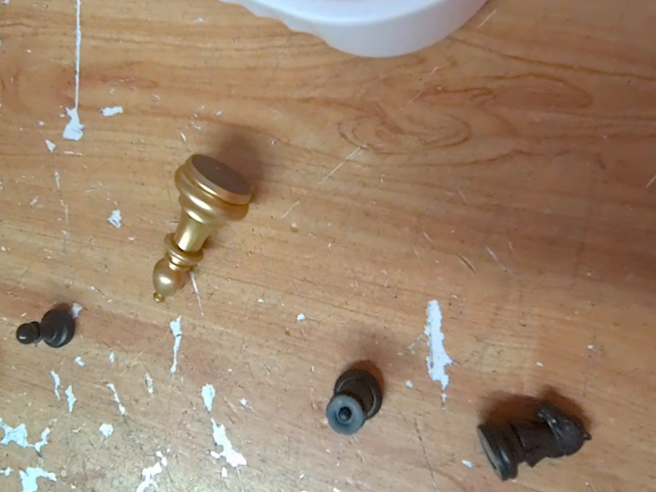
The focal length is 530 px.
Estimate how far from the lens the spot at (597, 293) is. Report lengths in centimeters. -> Depth: 18.3 cm.
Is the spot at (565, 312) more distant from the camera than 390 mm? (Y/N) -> N
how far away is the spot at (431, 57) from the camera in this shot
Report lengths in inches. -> Approximately 7.7 in.
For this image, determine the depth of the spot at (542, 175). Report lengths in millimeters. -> 187 mm or so.
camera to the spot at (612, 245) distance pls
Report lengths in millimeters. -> Maybe 182 mm.
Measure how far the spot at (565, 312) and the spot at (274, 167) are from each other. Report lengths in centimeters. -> roughly 11.3 cm
